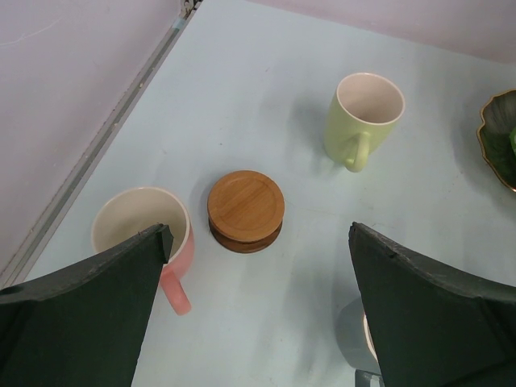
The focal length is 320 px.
If this photo were rotated 90 degrees clockwise, would the pink mug at 137,209 be below or above the yellow-green mug at 368,102?
=> above
Viewing this image upside down (turned, not mirrored), which side of the pink mug at 137,209 is the yellow-green mug at 368,102 on, right or left?
=> left
Suppose the image is rotated 180 degrees. Which of the pink mug at 137,209 or the yellow-green mug at 368,102 would end up nearer the top edge?
=> the pink mug
